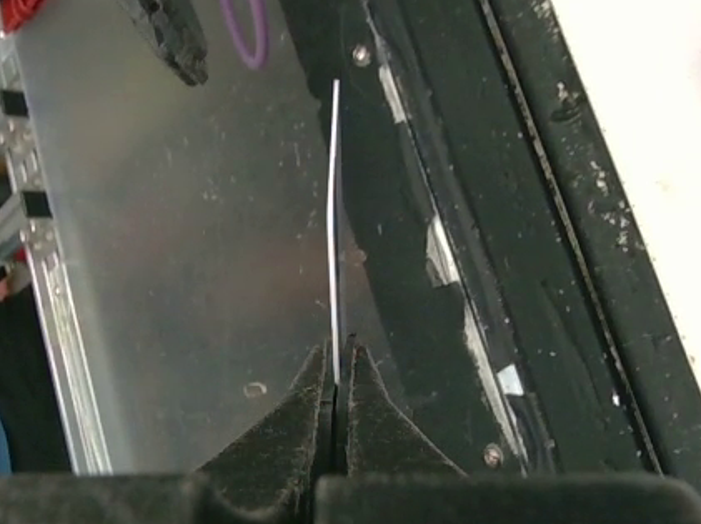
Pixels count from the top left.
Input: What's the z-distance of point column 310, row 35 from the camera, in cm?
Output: It's roughly 41.6 centimeters from the lens.
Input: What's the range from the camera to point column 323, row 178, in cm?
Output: Looks like 41.7 centimeters.
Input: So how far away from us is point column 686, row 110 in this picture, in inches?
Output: 10.7 inches or so.
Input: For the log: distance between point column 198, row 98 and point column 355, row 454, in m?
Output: My estimate is 0.457 meters.
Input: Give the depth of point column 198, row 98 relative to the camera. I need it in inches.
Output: About 19.7 inches from the camera.
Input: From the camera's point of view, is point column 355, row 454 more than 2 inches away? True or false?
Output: true
